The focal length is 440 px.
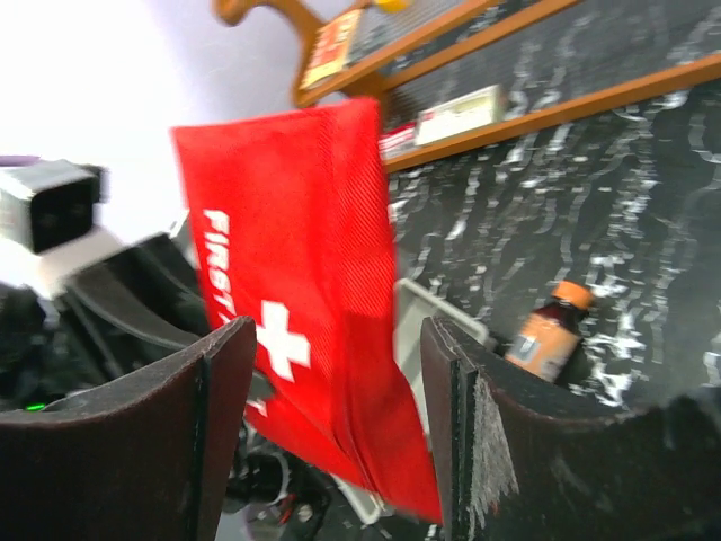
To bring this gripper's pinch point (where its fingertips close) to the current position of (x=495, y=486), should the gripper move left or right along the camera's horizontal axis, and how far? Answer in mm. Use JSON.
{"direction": "right", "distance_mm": 31}

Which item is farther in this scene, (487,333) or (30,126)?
(30,126)

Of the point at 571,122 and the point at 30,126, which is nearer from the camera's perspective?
the point at 571,122

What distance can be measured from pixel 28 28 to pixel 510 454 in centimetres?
77.2

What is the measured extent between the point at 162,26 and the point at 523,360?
2.269ft

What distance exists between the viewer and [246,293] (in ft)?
0.670

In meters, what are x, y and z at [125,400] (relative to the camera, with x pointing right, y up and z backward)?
(-0.042, -0.022, -0.077)

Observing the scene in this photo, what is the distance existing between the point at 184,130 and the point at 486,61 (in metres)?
0.525

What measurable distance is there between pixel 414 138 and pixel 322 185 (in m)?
0.468

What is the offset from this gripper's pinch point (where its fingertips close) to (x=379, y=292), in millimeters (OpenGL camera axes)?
(15, 10, -16)

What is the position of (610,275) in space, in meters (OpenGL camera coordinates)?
(0.223, -0.001, -0.395)

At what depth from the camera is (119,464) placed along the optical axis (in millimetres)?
65

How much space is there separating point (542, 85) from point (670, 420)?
0.573 m

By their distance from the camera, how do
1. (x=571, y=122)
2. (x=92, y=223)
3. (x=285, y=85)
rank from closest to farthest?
(x=92, y=223), (x=571, y=122), (x=285, y=85)

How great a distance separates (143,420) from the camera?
0.236 ft

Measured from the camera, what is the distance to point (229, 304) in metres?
0.215

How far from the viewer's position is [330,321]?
177mm

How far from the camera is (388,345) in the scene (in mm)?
173

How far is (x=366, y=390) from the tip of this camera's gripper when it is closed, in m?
0.043

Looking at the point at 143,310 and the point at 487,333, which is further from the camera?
the point at 487,333

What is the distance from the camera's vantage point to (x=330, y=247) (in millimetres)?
169

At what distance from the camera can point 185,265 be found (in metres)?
0.272

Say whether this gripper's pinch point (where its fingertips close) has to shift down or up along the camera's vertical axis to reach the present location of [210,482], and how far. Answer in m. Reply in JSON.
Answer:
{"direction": "down", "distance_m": 0.032}

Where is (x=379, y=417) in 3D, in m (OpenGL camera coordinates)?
(0.007, -0.059, -0.183)

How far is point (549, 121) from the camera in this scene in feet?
1.588

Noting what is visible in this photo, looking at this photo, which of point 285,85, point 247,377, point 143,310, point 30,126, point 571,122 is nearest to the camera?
point 247,377

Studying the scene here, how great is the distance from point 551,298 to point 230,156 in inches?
12.33
